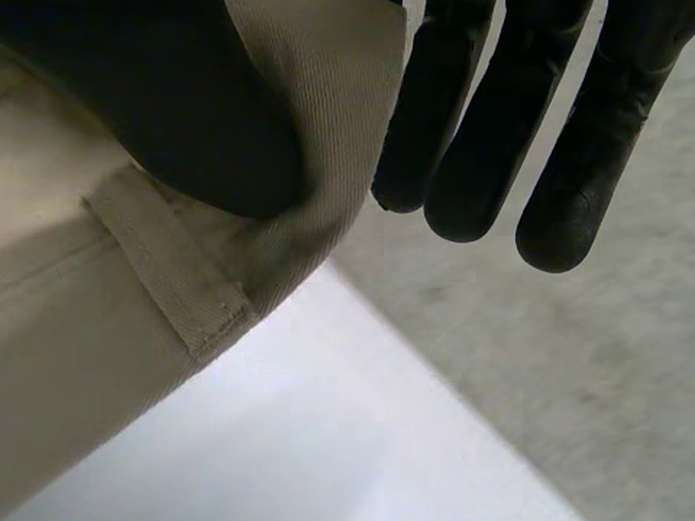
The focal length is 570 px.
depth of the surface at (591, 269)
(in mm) 592 millimeters
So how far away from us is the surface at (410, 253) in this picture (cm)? 68.0 centimeters
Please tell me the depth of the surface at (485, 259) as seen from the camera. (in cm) 64.1 centimeters
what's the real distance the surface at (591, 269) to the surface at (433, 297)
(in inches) 7.1 inches
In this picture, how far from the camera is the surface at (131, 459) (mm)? 346 millimeters
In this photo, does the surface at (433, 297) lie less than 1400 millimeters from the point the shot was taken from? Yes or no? Yes
